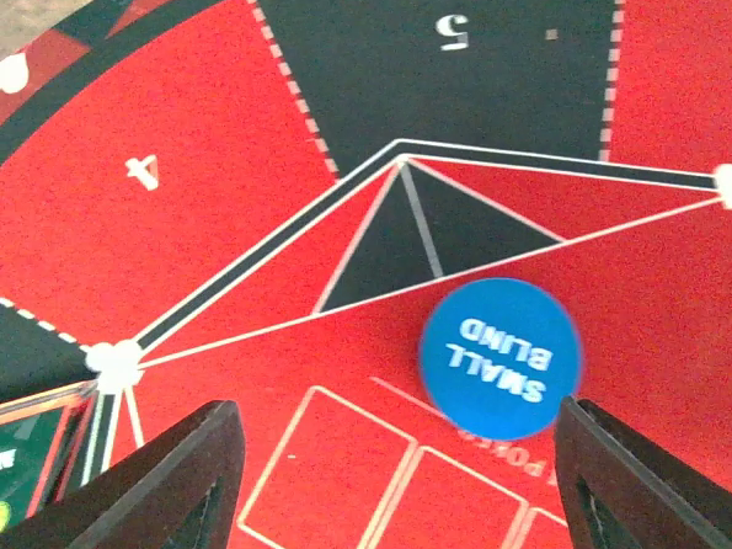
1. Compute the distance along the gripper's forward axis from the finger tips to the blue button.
around 49 mm
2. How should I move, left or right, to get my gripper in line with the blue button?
right
